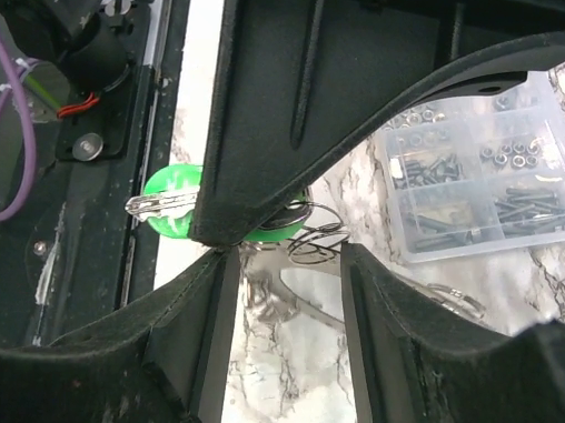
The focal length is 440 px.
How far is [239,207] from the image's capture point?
0.119m

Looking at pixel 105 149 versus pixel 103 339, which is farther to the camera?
pixel 105 149

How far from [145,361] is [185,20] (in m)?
0.477

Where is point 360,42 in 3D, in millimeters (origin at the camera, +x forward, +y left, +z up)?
(118, -22, 47)

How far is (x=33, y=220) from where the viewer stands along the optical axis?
0.405 meters

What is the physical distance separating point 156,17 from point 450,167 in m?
0.358

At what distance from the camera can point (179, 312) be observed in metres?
0.090

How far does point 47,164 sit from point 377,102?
1.305 feet

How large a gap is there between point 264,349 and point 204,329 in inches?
8.97

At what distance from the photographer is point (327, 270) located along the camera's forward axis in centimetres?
33.6

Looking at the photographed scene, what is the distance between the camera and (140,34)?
46.7 cm

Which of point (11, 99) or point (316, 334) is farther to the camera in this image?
point (11, 99)

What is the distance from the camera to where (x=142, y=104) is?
43.6cm

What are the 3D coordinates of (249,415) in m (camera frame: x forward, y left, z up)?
(0.310, 0.023, -0.143)

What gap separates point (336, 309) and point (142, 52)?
0.332m

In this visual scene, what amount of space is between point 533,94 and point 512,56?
0.888 ft

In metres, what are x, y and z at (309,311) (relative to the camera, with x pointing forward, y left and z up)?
(0.329, -0.021, -0.075)

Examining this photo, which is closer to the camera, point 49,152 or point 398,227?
point 398,227

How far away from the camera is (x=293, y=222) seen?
0.420 feet

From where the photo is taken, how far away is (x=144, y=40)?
464 mm

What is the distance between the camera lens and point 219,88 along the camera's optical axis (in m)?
0.113

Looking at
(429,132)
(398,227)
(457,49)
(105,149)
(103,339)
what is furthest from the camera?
(105,149)

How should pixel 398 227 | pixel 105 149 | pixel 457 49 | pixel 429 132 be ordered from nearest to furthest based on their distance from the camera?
pixel 457 49, pixel 398 227, pixel 429 132, pixel 105 149
